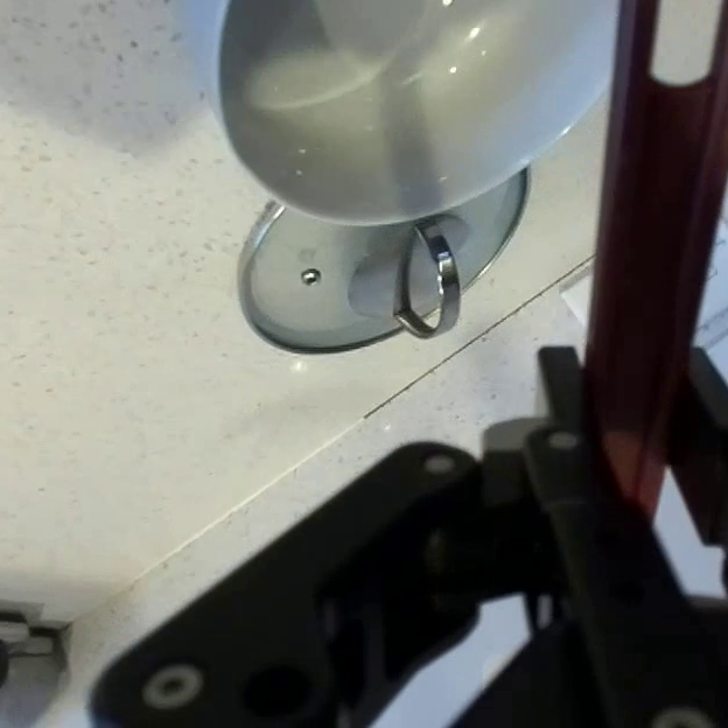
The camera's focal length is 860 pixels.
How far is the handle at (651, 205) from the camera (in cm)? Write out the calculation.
True span: about 1.8 cm
Edge pixels: (602, 195), (719, 219)
Apparent span = sqrt((719 - 602)^2 + (219 - 195)^2) = 119 px
Depth = focal length * true span / apparent span = 860 * 1.8 / 119 = 13.0 cm
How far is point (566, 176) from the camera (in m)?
0.52
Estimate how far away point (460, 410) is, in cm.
61.5
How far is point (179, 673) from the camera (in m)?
0.08
